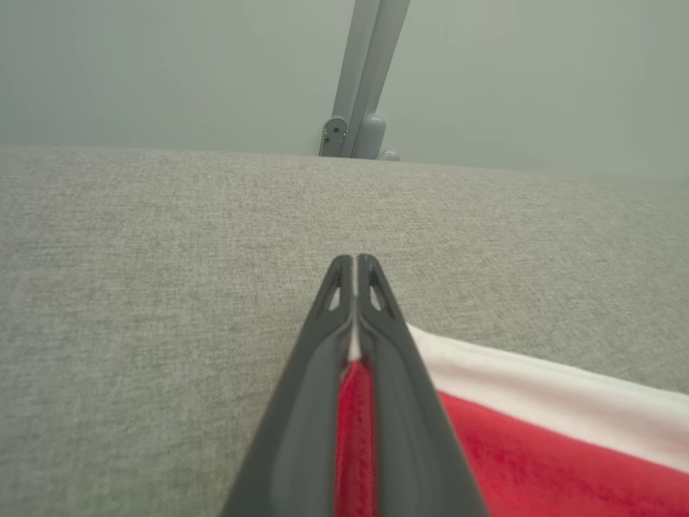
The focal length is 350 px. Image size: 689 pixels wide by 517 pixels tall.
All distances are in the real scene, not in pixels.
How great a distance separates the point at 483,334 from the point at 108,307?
0.117 m

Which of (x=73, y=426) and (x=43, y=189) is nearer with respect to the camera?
(x=73, y=426)

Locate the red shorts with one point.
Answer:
(530, 445)

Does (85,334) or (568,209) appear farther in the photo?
(568,209)

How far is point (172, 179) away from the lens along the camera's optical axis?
14.0 cm

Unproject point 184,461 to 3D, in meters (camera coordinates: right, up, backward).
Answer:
(-0.036, -0.045, -0.078)

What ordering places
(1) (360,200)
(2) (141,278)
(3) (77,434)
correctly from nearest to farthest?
(3) (77,434)
(2) (141,278)
(1) (360,200)

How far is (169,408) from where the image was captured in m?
0.085

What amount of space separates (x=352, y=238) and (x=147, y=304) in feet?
0.247

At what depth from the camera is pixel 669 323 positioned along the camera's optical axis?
14.7cm

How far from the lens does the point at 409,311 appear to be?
12.1 cm

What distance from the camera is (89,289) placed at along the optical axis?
0.100 m

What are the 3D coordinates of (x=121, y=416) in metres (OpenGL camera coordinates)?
(-0.052, -0.037, -0.081)

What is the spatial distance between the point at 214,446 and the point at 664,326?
0.178 metres

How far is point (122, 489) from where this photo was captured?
0.072m

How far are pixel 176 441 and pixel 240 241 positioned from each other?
2.59 inches

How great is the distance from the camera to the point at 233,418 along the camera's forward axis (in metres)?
0.087

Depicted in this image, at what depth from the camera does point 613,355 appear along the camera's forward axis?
0.127 m
